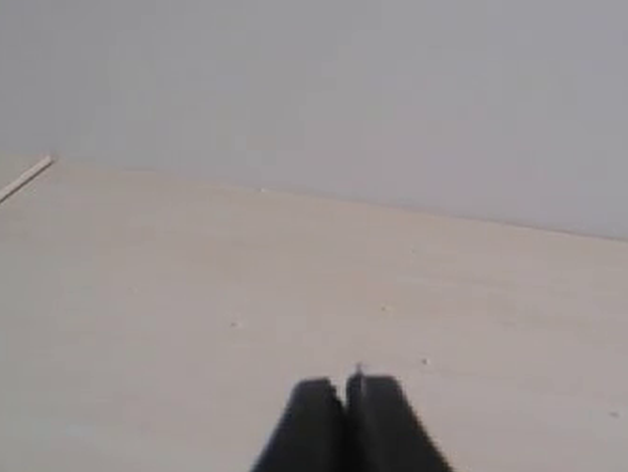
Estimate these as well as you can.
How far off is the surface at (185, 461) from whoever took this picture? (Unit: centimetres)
Its depth is about 45.5 centimetres.

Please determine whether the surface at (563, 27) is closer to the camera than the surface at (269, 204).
Yes.

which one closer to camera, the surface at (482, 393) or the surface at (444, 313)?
The surface at (482, 393) is nearer.

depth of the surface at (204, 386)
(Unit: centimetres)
51.0 centimetres, roughly.

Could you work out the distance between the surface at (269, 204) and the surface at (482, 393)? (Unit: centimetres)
~27.5 centimetres

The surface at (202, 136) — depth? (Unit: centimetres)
74.3 centimetres.

